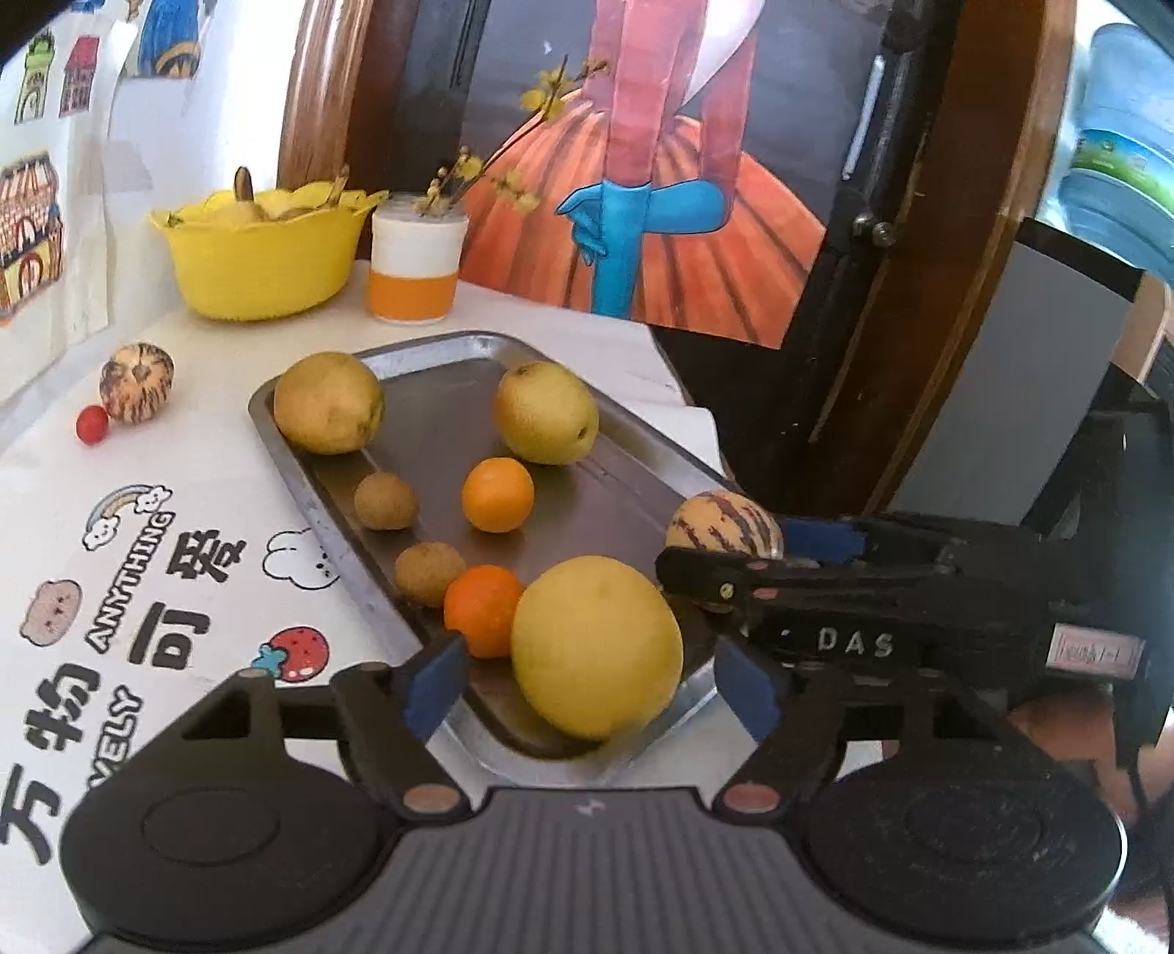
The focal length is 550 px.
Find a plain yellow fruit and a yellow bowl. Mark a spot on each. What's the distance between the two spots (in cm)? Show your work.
Plain yellow fruit: at (596, 650), depth ~ 15.0 cm
Yellow bowl: at (258, 269), depth ~ 33.2 cm
Gap across the image ~ 34.0 cm
Depth gap = 33.2 - 15.0 = 18.2 cm
Distance = sqrt(gap across the image**2 + depth gap**2) = sqrt(34.0**2 + 18.2**2) = 38.6 cm
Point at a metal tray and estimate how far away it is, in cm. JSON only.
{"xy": [609, 505], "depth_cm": 28.8}
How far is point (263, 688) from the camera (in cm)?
7.9
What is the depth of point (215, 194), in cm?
38.3
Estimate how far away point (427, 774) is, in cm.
6.4
